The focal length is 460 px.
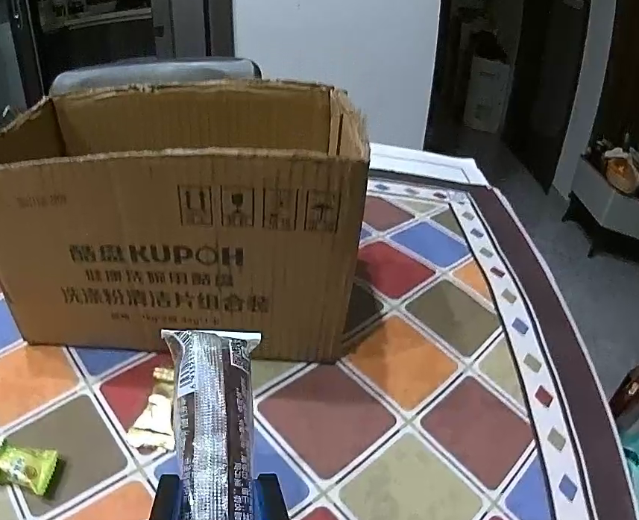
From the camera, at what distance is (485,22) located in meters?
3.15

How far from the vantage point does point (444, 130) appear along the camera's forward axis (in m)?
3.21

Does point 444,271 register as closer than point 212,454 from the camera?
No

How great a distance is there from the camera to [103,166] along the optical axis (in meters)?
0.21

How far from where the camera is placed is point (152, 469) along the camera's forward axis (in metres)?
0.23

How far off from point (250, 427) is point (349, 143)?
208 mm

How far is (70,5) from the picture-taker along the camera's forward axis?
9.864 ft

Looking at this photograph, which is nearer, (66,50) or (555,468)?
(555,468)

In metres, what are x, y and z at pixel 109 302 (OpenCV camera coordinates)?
(-0.131, 0.024, 0.266)

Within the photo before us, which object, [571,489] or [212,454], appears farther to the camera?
[571,489]

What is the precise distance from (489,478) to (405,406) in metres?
0.07

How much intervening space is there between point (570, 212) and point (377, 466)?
2496 mm

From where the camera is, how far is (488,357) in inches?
13.11

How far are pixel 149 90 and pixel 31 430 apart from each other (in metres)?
0.26

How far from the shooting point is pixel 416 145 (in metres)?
1.45

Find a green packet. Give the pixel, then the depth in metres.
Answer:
[24, 466], 0.199 metres

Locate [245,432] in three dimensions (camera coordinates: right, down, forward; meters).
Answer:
(-0.019, 0.045, 0.115)

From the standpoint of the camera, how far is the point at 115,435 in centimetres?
24.1

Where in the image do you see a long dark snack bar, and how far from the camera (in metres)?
(215, 433), 0.109 metres
